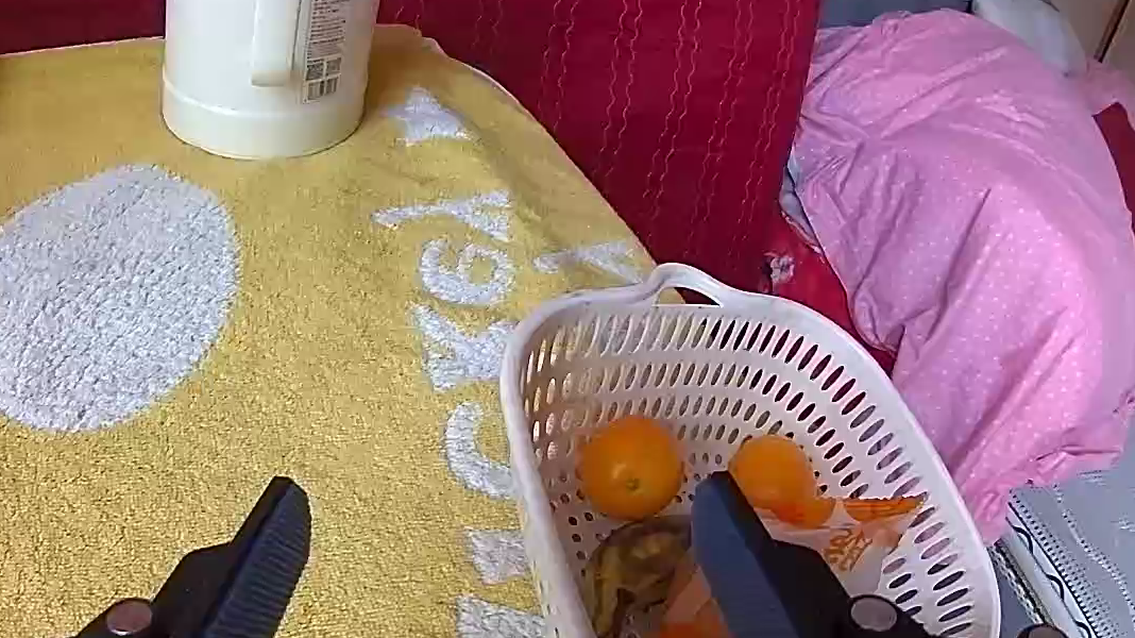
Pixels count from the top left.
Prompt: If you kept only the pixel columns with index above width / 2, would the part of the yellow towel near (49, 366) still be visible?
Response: no

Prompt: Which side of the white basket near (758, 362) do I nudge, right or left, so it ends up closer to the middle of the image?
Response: right

